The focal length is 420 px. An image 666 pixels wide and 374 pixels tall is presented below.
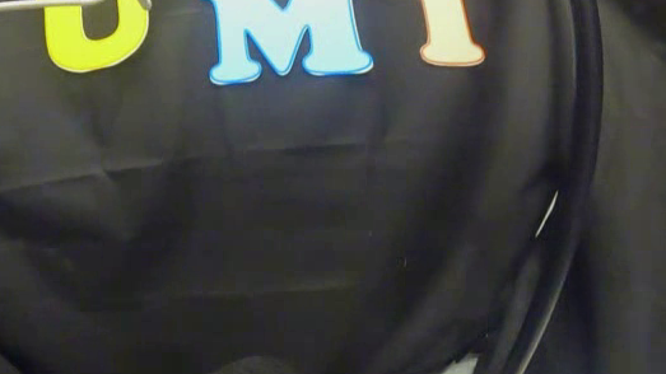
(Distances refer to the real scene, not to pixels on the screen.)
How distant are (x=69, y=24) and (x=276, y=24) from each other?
468mm

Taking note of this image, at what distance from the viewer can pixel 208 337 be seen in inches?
36.12

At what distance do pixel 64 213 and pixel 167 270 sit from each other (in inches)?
11.38

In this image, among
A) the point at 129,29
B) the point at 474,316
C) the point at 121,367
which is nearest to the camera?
the point at 129,29

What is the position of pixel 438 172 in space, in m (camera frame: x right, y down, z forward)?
(0.245, -0.044, 0.915)

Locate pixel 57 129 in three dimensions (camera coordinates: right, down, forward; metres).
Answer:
(-0.590, -0.172, 0.735)

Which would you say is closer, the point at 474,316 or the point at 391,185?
the point at 391,185

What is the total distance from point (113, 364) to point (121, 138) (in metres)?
0.690

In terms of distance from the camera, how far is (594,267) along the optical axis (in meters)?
0.731

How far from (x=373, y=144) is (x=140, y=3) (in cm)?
61.1

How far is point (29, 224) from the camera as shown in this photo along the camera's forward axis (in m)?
0.734

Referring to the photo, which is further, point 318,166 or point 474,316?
point 474,316

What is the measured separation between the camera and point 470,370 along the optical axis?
3.996 feet

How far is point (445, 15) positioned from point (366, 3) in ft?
0.588

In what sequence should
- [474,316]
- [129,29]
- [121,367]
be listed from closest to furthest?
[129,29] → [121,367] → [474,316]

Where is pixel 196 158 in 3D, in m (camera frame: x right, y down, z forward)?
(-0.287, -0.075, 0.828)

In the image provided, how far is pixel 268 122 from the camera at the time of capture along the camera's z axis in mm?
837

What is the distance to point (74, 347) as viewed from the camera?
0.819m

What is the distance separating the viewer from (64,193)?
74.9 cm

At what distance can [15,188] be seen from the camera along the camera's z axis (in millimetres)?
708

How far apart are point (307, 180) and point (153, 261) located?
414mm

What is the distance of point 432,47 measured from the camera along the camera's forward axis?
0.837 meters
